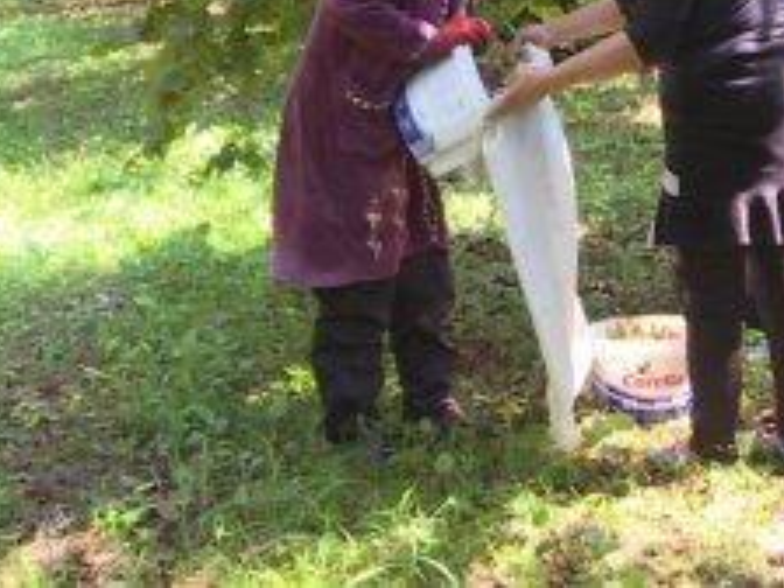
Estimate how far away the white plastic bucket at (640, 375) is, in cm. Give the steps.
Opposite edges: (640, 314), (640, 422)
Actual size ~ 31.3 cm
Size in the image = 422 - 314 = 108 px
Focal length ~ 1470 px
Distance from the camera = focal length * actual size / size in the image = 1470 * 31.3 / 108 = 426.0 cm
